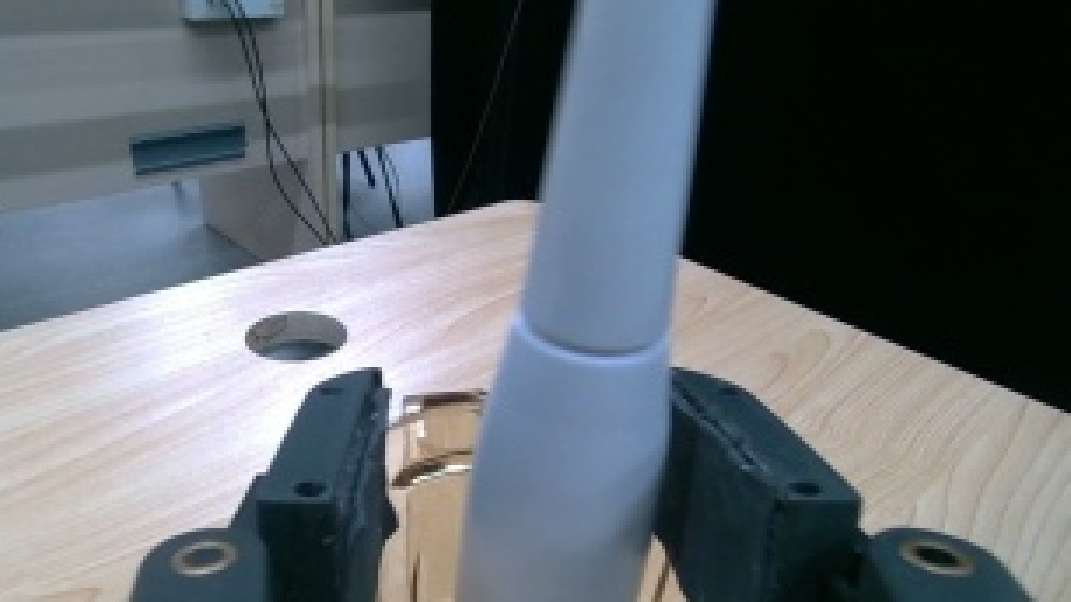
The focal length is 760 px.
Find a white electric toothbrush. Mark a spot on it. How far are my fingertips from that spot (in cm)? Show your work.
Where the fingertips would meet: pixel (506, 439), depth: about 11.4 cm
White electric toothbrush: pixel (572, 449), depth: about 8.4 cm
Ahead = object depth - fingertip depth = 8.4 - 11.4 = -3.0 cm
Right of the fingertips: about 0.5 cm
Down from the fingertips: about -0.1 cm
Total distance = sqrt(ahead^2 + right^2 + down^2) = sqrt((-3.0)^2 + 0.5^2 + (-0.1)^2) = 3.0 cm
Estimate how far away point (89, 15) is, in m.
1.133
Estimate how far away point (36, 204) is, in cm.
121.4
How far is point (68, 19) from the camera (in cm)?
111.7
